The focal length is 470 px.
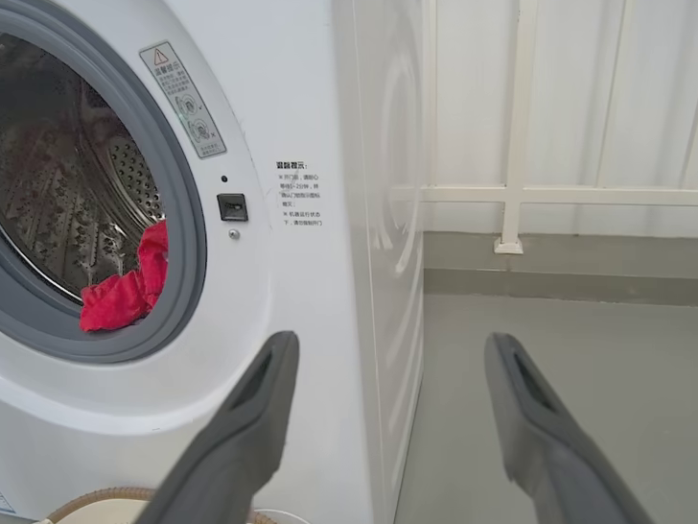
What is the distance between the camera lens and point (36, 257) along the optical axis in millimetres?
553

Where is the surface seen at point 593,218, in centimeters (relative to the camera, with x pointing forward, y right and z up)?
(116.7, 62.7, 11.2)

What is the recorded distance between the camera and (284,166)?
319 millimetres

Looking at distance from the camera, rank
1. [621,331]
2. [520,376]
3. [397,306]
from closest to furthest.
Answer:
[520,376] < [397,306] < [621,331]

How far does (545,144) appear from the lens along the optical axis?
1.083 metres

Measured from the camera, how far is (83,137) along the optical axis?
27.46 inches

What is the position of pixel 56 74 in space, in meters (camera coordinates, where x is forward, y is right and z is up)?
(0.629, -0.387, 0.248)

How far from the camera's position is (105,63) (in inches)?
13.20

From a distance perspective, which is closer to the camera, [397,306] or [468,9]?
[397,306]

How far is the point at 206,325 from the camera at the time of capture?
42.2 cm

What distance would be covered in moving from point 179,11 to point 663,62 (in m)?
1.049

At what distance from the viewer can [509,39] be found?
1.000m

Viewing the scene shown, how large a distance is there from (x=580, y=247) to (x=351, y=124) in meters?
1.001

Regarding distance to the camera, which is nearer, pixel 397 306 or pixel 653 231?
pixel 397 306

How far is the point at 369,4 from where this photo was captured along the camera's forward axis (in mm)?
338

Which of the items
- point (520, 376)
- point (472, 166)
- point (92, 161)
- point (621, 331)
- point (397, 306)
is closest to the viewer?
point (520, 376)

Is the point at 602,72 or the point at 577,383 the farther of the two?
the point at 602,72

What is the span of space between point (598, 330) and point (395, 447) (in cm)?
60.0

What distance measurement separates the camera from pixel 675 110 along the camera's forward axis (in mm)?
982

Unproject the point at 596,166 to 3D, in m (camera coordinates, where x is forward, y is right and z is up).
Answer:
(1.073, 0.584, 0.225)

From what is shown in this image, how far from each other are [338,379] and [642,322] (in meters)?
0.837

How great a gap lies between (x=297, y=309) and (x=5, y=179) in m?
0.424

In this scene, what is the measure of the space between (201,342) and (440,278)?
2.518 ft
